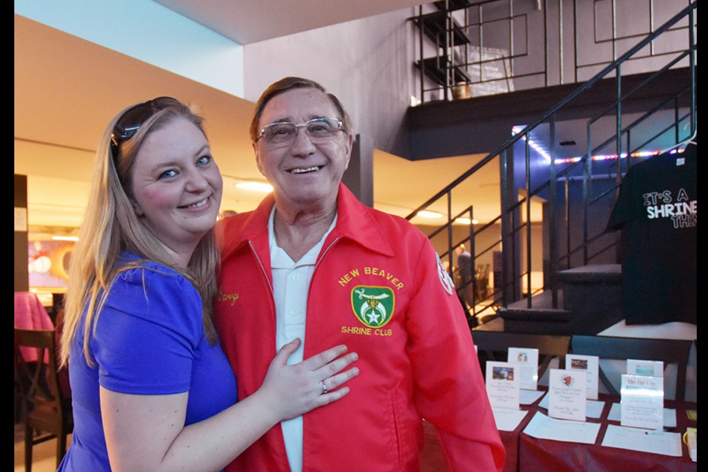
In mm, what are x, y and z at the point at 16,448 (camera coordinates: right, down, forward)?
(-2764, 1737, 4135)

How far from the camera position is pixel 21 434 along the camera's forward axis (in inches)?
177

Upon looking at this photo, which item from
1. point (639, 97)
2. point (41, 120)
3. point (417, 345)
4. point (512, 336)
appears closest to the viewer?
point (417, 345)

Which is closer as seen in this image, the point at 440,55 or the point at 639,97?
the point at 639,97

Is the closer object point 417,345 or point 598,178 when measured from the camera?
point 417,345

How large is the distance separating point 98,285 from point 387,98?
4834mm

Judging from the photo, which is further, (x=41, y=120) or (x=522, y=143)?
(x=522, y=143)

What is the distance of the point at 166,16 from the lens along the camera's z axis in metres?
2.71

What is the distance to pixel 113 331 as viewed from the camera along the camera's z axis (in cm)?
95

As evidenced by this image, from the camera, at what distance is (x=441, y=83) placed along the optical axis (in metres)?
7.48

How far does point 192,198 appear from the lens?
113 centimetres

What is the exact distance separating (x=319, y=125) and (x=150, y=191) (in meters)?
0.48

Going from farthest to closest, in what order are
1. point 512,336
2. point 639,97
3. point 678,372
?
point 639,97, point 512,336, point 678,372

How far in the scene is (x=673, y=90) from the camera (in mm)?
4404

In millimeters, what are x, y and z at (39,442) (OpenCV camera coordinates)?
(-2213, 1452, 3555)

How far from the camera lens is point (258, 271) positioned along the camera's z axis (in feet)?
4.26

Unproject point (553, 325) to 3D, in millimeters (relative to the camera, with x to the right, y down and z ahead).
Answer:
(1222, 545, 3085)

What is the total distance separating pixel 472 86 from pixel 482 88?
8.8 inches

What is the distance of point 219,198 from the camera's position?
1.22 meters

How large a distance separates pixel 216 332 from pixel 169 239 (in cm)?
25

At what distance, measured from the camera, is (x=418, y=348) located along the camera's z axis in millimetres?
1221

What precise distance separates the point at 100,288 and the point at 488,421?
912 millimetres

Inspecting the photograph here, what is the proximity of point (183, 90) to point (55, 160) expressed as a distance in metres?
2.93
